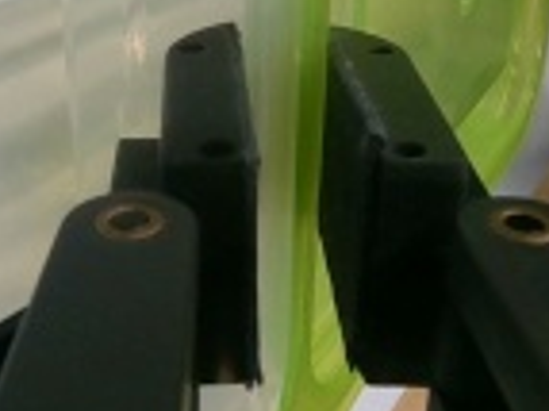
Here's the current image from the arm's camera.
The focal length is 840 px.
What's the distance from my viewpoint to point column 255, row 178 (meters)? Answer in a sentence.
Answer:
From where the picture was taken, point column 255, row 178 is about 0.084 meters away.
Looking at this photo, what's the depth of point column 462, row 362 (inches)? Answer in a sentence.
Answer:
Looking through the camera, point column 462, row 362 is about 3.2 inches away.
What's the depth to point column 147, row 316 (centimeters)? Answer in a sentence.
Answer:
Relative to the camera, point column 147, row 316 sits at a depth of 6.5 centimeters.
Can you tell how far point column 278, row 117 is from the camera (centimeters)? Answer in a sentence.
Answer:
From where the picture was taken, point column 278, row 117 is about 10.6 centimeters away.
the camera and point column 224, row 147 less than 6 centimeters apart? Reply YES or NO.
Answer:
NO
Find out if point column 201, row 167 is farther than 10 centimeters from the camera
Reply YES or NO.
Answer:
NO
